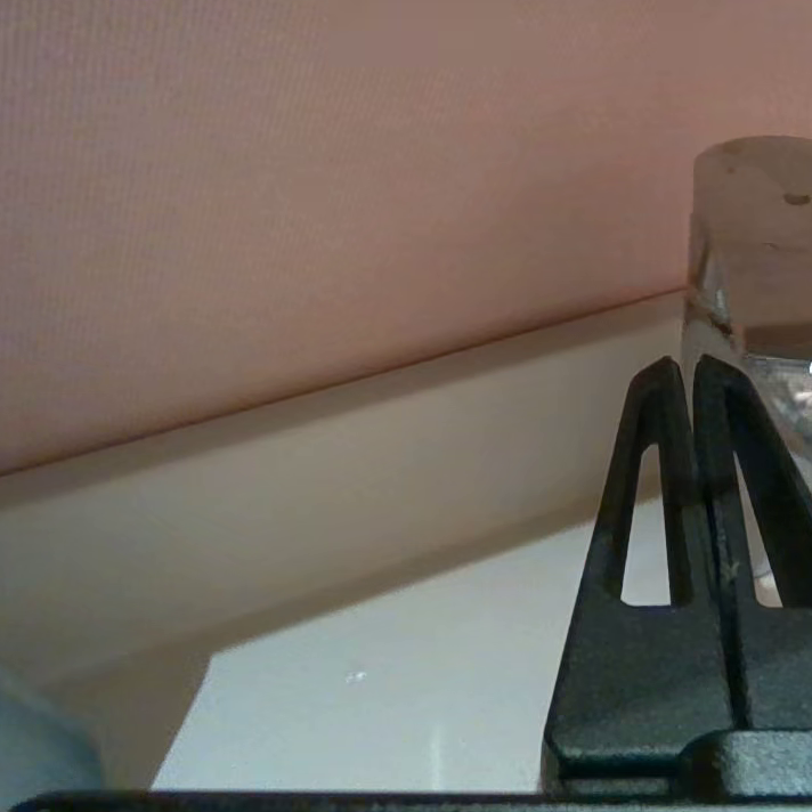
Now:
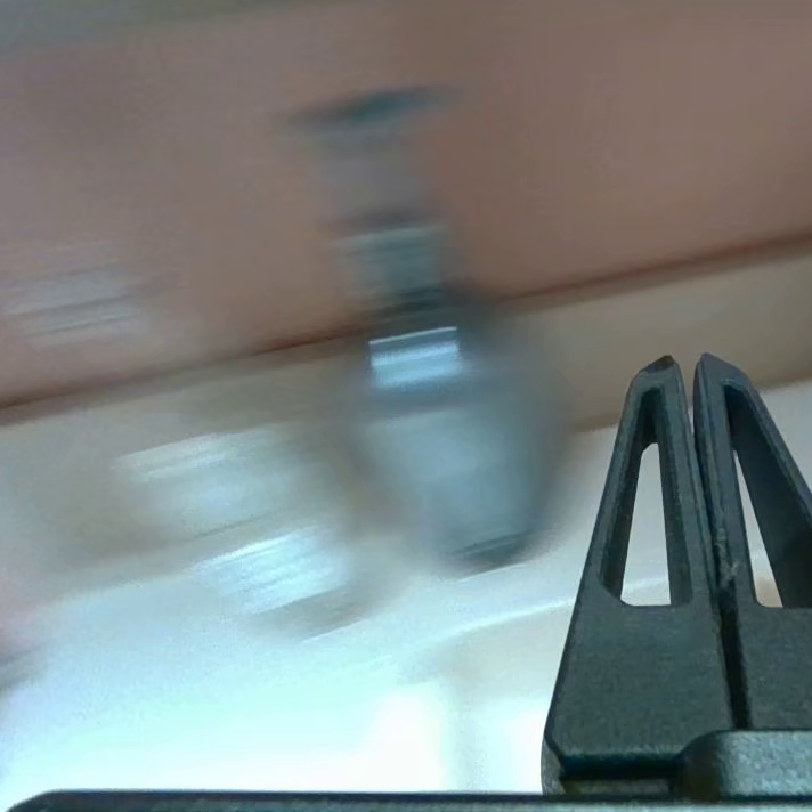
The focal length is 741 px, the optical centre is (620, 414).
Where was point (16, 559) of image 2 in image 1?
out of view
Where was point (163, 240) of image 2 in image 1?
out of view
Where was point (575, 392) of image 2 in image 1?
[202, 604]
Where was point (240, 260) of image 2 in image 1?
out of view
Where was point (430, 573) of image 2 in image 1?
out of view
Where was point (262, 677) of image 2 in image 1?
out of view
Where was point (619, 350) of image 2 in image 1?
[261, 538]
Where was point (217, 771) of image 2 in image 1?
out of view
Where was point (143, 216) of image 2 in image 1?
out of view
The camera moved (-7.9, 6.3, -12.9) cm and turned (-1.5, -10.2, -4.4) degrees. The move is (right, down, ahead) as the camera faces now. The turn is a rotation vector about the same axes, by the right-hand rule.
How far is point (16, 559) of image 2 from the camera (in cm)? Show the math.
Match in image 1: out of view, so can't triangulate
Depth ≈ 40.1 cm
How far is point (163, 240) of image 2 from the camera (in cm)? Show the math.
Match in image 1: out of view, so can't triangulate
Depth ≈ 31.1 cm
